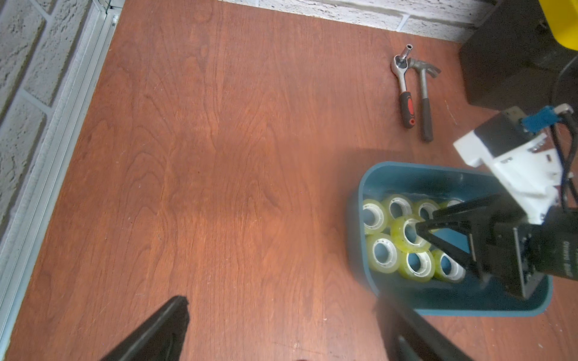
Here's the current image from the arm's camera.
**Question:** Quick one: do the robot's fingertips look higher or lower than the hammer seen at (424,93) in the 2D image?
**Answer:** In the 2D image, the robot's fingertips appear lower than the hammer seen at (424,93).

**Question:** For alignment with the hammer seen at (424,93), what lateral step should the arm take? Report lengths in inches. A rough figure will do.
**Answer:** Roughly 10 in right for the hammer seen at (424,93).

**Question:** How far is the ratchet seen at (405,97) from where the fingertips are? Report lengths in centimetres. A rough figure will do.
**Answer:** Something like 40 cm.

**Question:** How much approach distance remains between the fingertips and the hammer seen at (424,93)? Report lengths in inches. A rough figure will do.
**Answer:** About 14 in, forward only.

